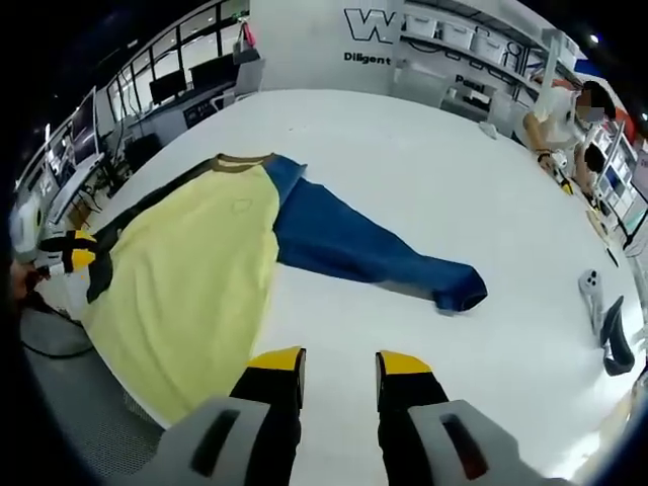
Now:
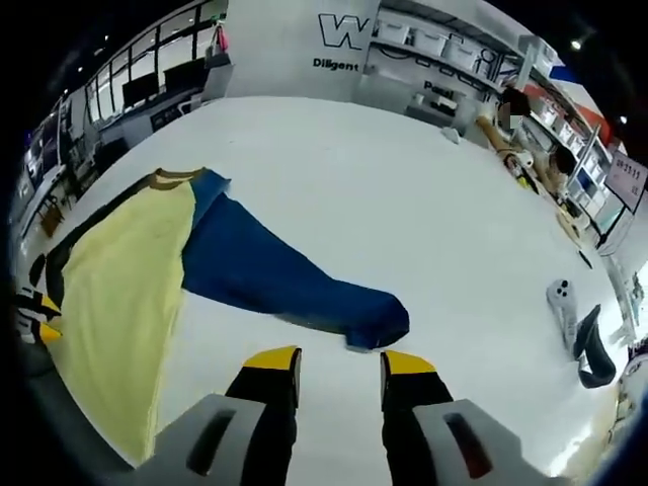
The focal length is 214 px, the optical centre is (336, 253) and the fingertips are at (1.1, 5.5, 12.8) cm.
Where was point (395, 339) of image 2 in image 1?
[476, 302]
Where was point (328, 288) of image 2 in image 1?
[418, 261]
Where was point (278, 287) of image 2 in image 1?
[377, 259]
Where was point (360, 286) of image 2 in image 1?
[444, 259]
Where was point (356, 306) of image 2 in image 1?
[443, 276]
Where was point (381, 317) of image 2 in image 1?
[464, 284]
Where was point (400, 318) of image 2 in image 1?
[478, 285]
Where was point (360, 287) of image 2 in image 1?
[444, 260]
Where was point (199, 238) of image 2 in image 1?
[287, 216]
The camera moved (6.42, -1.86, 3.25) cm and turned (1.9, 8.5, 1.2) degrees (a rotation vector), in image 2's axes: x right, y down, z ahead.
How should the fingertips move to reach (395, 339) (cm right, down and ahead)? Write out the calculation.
Same point in image 1: (476, 302)
Lens distortion: too large to triangulate
Estimated depth ≈ 16.9 cm
Right of the camera ≈ 5.0 cm
Down from the camera ≈ 7.4 cm
From the fingertips = (right, down, depth) - fingertips = (5.0, 7.4, 16.9) - (1.1, 5.5, 12.8) = (3.9, 1.9, 4.1) cm
Would closing now pinch that exact spot? no
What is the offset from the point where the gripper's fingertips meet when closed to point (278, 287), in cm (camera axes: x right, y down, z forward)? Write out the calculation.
Same point in image 1: (377, 259)
Lens distortion: small
Without the rotation = (377, 259) rotated by (-1.9, -8.5, -1.2) degrees = (345, 265)
Shift in x = 345 - 278 = 67 px
Pixels from centre = 345 - 336 = 9 px
Depth = (focal length * move right - pixels from centre * move ahead) / shift = (214 * 6.42 - 9 * 3.25) / 67 = (1373.88 - 29.25) / 67 = 1344.63 / 67 = 20.1 cm
Right of the camera ≈ -5.6 cm
Down from the camera ≈ 3.2 cm
From the fingertips = (right, down, depth) - fingertips = (-5.6, 3.2, 20.1) - (1.1, 5.5, 12.8) = (-6.7, -2.3, 7.3) cm
Would closing now pinch that exact spot? no
